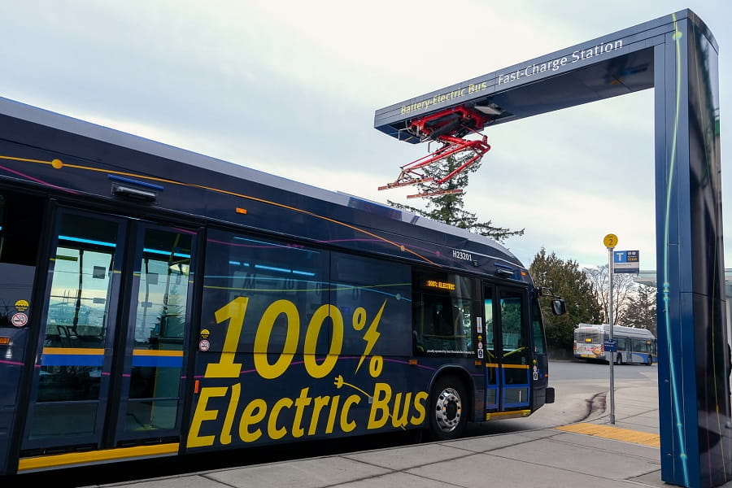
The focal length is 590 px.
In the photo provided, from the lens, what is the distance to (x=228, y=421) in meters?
6.12

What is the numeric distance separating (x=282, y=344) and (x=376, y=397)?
5.75ft

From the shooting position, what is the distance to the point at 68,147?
5.23 meters

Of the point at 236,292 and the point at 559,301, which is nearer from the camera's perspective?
the point at 236,292

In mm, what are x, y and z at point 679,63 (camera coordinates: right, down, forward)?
(3557, -2044, 6664)

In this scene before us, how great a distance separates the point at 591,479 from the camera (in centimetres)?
642

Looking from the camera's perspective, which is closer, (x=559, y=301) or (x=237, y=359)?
(x=237, y=359)

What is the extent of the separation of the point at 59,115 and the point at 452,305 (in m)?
5.97

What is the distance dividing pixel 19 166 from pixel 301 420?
3.95 m

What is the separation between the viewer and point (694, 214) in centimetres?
648

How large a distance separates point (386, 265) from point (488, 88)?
3188mm

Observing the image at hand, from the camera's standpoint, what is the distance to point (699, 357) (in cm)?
628

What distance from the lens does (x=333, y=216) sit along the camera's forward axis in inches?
296

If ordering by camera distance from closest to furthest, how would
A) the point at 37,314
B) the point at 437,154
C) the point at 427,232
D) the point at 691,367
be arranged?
the point at 37,314, the point at 691,367, the point at 427,232, the point at 437,154

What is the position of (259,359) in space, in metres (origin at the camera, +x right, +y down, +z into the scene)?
(-1.17, 1.26, 6.41)

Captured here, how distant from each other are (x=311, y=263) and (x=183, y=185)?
1.83 meters

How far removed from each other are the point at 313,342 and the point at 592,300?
55114 mm

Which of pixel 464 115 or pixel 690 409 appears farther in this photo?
pixel 464 115

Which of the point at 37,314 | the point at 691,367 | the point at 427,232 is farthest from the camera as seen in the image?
the point at 427,232

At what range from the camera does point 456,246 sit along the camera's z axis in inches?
374

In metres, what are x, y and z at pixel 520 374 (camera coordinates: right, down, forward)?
(2.70, 2.28, 10.28)

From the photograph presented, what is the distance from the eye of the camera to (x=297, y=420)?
679 cm

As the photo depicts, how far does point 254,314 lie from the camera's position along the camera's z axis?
6.41m
